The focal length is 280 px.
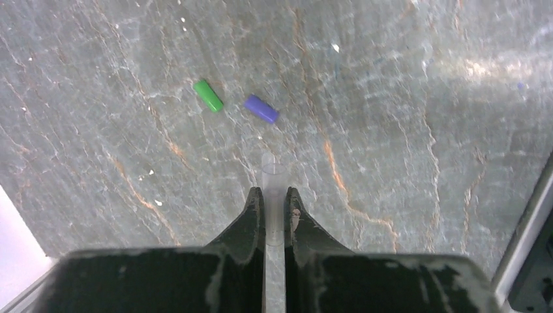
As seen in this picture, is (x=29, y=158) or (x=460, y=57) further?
(x=29, y=158)

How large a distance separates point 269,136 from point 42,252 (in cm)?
58.9

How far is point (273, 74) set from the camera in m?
0.239

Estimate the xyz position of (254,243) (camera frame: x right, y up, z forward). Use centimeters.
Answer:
(-0.7, -2.3, 7.6)

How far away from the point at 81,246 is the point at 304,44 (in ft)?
1.665

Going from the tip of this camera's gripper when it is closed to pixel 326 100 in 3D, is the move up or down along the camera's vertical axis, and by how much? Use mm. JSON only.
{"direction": "up", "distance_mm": 66}

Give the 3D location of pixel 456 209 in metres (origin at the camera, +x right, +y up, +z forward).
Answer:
(0.156, -0.047, 0.249)

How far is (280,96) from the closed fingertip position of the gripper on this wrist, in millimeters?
121

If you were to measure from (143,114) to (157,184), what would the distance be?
9.2 cm

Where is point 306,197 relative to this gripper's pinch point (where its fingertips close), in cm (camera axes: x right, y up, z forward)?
(2.9, -2.3, 14.1)

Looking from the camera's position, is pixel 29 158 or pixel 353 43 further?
pixel 29 158

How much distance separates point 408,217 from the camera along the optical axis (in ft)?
0.876

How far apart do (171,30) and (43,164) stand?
0.313 metres

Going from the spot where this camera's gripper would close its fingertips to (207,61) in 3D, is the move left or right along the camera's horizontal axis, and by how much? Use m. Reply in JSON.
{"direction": "left", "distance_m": 0.063}

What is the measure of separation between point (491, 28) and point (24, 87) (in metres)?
0.470

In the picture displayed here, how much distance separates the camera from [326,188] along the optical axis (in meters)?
0.278

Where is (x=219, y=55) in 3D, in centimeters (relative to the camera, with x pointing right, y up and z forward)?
(-5.3, 8.9, 24.4)

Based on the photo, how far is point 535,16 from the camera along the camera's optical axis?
0.173m

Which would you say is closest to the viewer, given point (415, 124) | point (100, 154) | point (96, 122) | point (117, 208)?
point (415, 124)

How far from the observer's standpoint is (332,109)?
238 mm

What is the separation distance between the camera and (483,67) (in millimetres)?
193

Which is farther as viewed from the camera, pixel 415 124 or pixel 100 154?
pixel 100 154

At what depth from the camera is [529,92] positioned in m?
0.192

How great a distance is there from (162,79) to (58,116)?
174 millimetres

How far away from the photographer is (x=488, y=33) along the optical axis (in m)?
0.183

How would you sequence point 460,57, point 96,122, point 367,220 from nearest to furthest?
point 460,57 → point 367,220 → point 96,122

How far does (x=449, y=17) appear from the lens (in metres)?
0.185
